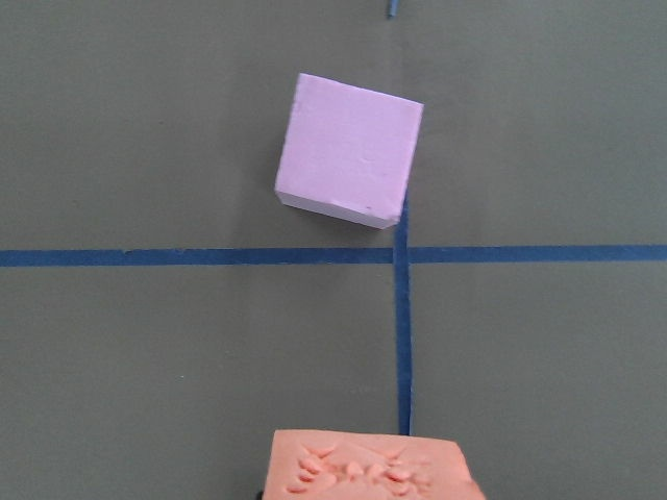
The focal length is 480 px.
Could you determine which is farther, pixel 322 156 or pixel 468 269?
pixel 468 269

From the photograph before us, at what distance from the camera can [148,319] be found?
0.291 metres

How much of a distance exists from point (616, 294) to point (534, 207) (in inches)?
2.94

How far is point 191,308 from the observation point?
0.292 metres

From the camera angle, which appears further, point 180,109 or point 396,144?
point 180,109

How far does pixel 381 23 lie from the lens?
0.977ft

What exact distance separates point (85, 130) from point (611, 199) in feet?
1.067

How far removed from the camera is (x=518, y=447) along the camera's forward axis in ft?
0.976

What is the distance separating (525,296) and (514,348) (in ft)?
0.108

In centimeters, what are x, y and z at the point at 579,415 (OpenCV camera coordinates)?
(15.3, 10.1, 29.9)

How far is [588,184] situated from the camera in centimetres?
30.1

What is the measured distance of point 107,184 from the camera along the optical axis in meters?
0.292

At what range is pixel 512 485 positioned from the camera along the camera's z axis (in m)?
0.297

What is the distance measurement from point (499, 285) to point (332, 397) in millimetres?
123

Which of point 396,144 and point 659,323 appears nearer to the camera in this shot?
point 396,144

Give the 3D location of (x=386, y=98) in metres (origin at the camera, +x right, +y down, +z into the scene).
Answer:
(0.026, -0.076, 0.238)

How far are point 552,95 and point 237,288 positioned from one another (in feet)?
0.750

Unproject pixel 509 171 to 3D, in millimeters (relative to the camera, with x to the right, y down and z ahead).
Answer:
(109, -50, 299)

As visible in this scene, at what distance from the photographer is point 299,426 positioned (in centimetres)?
29.4

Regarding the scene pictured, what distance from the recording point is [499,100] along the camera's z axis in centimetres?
30.0

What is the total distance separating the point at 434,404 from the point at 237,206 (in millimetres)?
171
